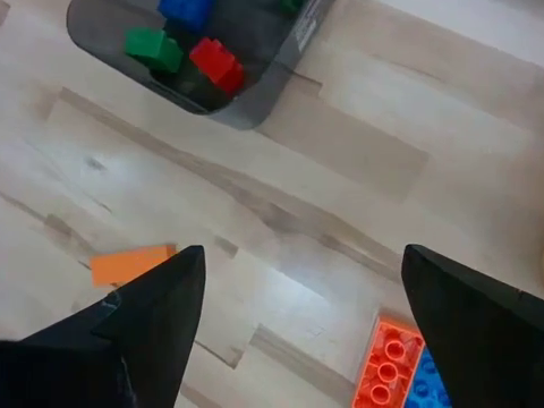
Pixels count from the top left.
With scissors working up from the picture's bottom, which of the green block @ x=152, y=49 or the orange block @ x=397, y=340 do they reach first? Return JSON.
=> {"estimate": "the orange block"}
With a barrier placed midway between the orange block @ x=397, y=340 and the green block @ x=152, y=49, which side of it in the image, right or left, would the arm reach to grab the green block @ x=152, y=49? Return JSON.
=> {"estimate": "left"}
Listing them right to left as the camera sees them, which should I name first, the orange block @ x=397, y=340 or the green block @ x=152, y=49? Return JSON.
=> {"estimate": "the orange block"}
